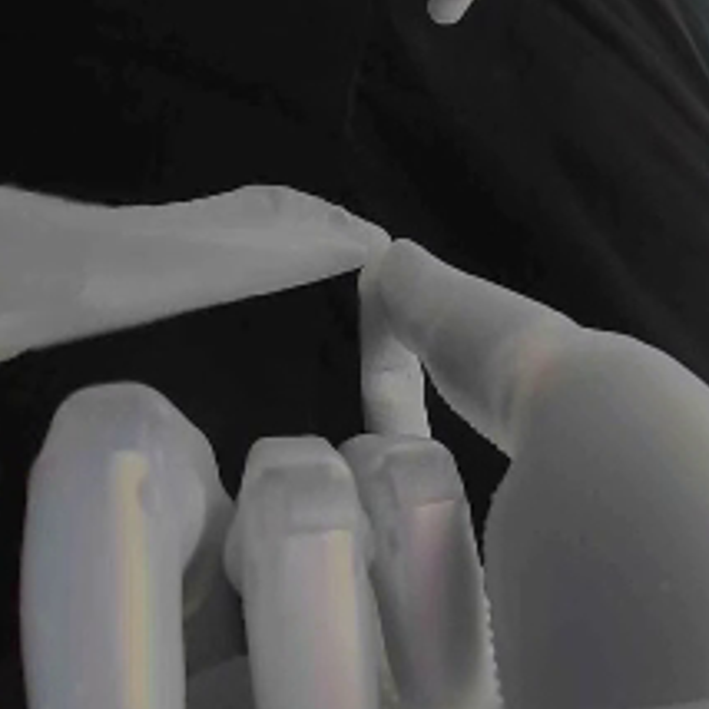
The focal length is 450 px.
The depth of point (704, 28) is 96.6cm.
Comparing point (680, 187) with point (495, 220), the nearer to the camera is point (495, 220).
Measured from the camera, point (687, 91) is 88.7cm away.
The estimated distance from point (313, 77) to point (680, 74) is 98.9cm.
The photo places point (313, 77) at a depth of 58.0cm.
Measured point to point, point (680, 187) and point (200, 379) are 103.2cm apart.
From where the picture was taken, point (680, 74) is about 88.5cm away.
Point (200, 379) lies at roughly 49.6cm from the camera.
